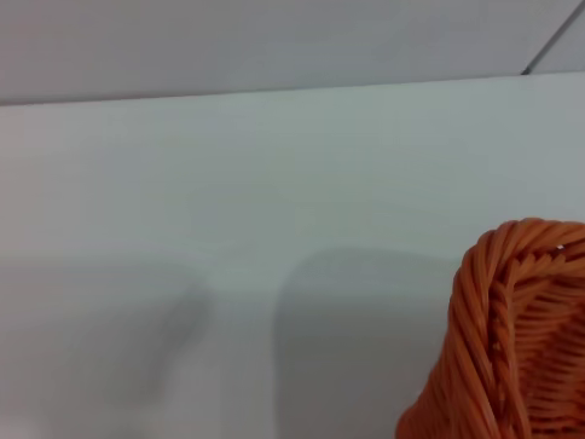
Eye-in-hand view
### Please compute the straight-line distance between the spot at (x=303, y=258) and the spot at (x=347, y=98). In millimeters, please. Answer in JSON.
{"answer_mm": 92}

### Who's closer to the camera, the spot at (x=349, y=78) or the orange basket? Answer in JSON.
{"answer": "orange basket"}

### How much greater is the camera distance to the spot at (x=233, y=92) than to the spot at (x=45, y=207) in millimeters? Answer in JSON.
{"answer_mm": 55}

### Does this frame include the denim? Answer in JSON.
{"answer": false}

